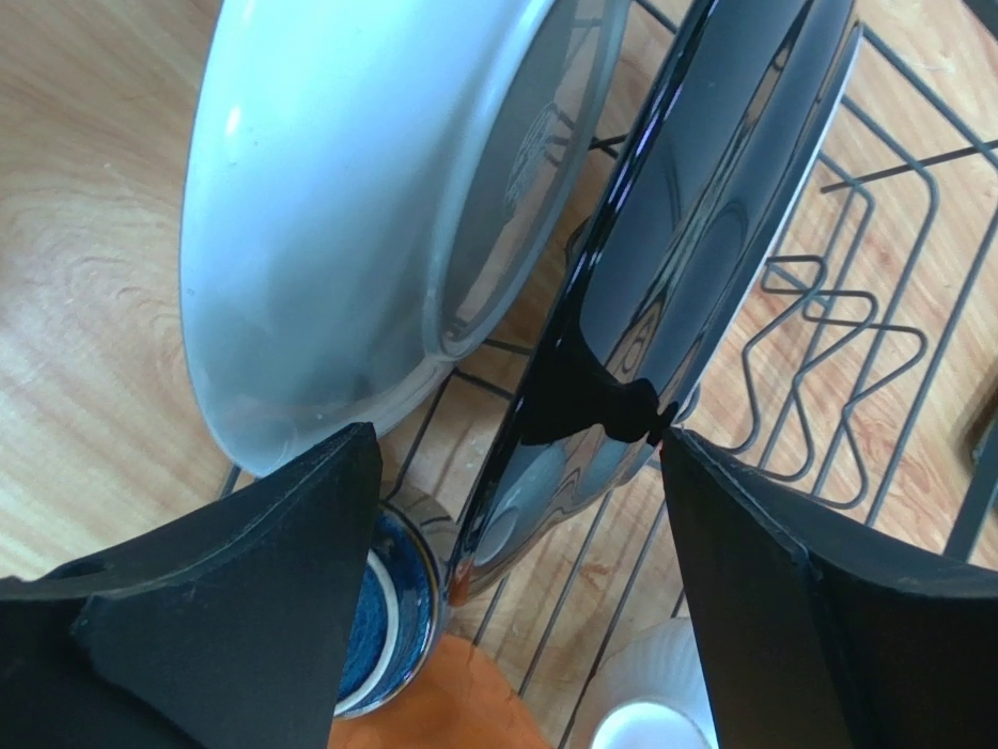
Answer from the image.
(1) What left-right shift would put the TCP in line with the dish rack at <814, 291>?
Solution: 15.2 centimetres right.
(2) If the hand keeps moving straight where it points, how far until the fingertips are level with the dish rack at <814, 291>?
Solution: 17.8 centimetres.
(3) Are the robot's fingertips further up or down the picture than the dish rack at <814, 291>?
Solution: Down.
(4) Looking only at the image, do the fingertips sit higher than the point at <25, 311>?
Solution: No.
